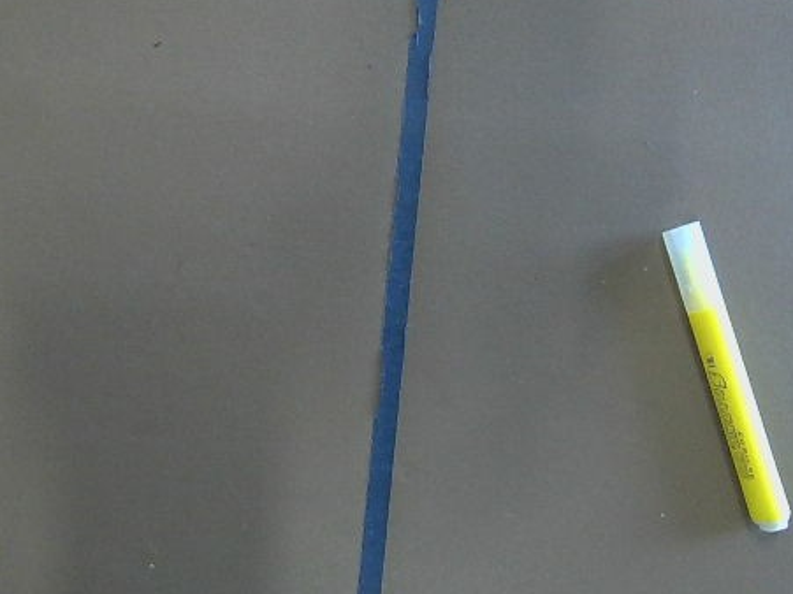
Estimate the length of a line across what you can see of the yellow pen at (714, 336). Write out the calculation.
Physical span ≈ 13.1 cm
Endpoints: (680, 228), (776, 531)
Span in pixels = √((776 - 680)² + (531 - 228)²) = 318 px
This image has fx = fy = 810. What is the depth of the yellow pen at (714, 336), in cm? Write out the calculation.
Distance from the camera = focal length · physical span / span in pixels = 810 · 13.1 / 318 = 33.4 cm
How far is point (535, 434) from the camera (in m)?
0.34
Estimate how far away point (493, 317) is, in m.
0.34
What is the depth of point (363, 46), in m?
0.34
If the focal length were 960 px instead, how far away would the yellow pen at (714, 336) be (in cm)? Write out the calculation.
Distance from the camera = focal length · physical span / span in pixels = 960 · 13.1 / 318 = 39.5 cm
